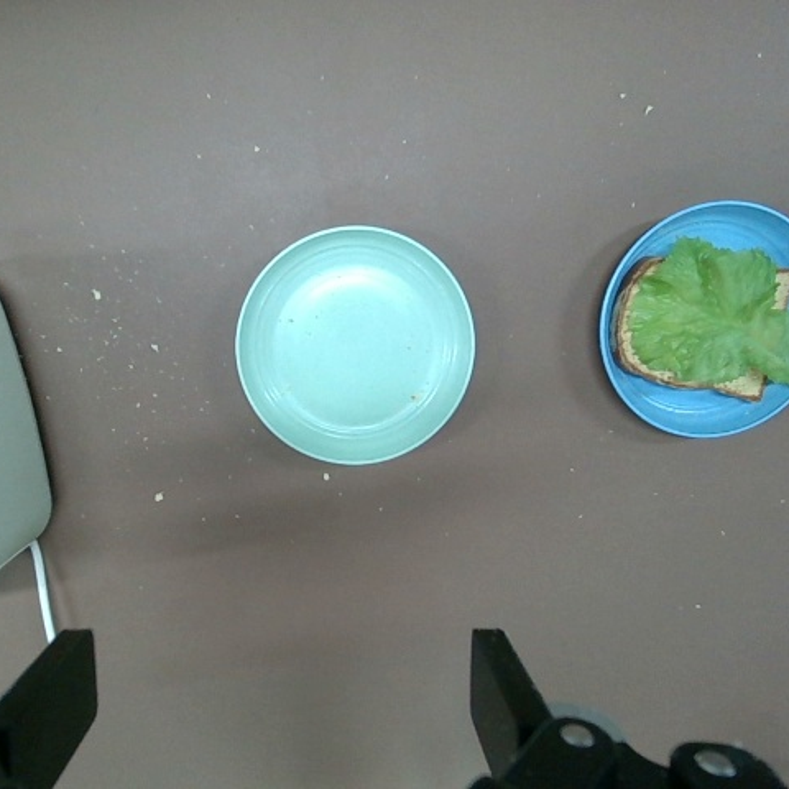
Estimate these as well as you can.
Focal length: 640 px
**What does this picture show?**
It shows a crumb-strewn surface seen from above a black gripper, with a mint-green plate holding only a few crumbs and a blue plate of bread and lettuce.

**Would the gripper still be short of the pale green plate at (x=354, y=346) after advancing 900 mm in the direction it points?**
No.

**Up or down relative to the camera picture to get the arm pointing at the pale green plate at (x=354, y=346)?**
Up.

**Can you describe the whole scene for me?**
A mint-green plate with a few crumbs on it sits on a brownish-grey surface, and to its right is a blue plate holding bread topped with a green lettuce leaf. Part of a pale, rounded object with a white cord shows at the left edge, and crumbs are scattered over the surface. Black gripper parts reach in from the bottom of the view.

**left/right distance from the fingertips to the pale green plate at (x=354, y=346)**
Right by 34 mm.

